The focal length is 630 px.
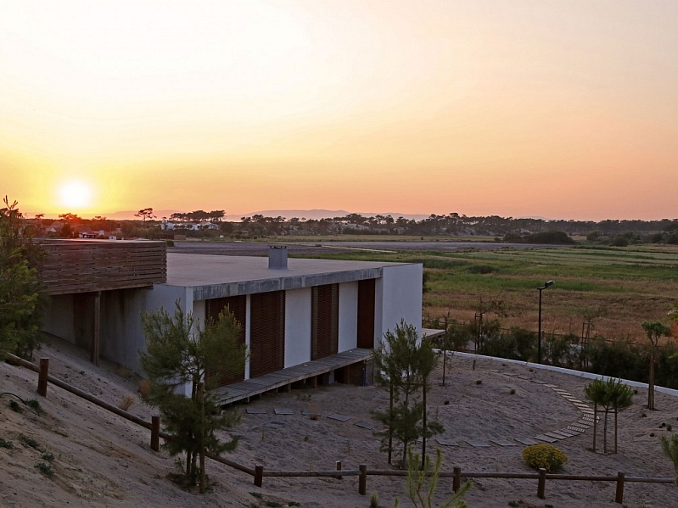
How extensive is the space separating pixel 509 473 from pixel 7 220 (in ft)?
41.3

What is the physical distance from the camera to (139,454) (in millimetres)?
11475

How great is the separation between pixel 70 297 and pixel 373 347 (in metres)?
11.1

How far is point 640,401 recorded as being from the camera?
74.9 ft

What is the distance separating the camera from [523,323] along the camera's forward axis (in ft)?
128

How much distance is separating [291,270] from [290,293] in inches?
90.0

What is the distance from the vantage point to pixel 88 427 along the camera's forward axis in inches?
458

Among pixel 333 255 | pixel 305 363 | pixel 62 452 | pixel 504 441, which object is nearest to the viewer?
pixel 62 452

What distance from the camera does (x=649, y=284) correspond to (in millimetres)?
59733

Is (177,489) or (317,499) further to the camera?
(317,499)

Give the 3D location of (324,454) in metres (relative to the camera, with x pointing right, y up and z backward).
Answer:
(-0.36, -4.99, -15.66)

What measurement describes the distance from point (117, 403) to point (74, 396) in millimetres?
1566

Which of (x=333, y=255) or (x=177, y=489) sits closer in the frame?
(x=177, y=489)

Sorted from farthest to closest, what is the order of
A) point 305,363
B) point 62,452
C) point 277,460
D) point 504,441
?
1. point 305,363
2. point 504,441
3. point 277,460
4. point 62,452

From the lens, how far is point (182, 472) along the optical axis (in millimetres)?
10885

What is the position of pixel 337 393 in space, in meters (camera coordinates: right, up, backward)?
(-0.06, -4.72, -21.30)

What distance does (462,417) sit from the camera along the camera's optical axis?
19.9m

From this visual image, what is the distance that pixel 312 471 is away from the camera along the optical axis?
13255 millimetres

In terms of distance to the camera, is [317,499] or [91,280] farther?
[91,280]

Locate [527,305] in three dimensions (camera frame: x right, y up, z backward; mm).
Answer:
(14086, -3876, -47317)

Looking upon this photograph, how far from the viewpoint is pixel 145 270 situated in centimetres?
1696

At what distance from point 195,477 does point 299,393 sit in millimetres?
9885

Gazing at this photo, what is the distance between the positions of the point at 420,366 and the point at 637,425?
983 centimetres
